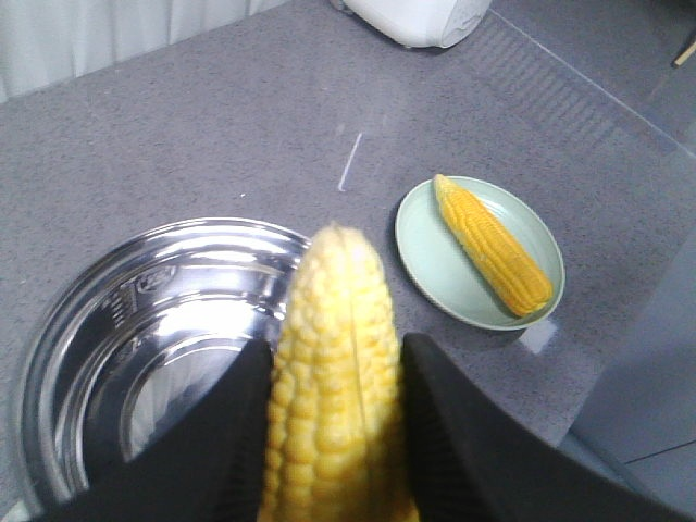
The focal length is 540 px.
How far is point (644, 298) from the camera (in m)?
0.627
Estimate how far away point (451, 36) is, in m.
0.785
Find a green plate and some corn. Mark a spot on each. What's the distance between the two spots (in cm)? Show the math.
Green plate: at (440, 269), depth ≈ 56.3 cm
Corn: at (334, 446), depth ≈ 8.7 cm
Difference in the image plane ≈ 11.0 cm
Depth difference = 56.3 - 8.7 = 47.6 cm
Distance = √(difference in the image plane² + depth difference²) = √(11.0² + 47.6²) = 48.9 cm
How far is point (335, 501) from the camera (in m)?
0.087
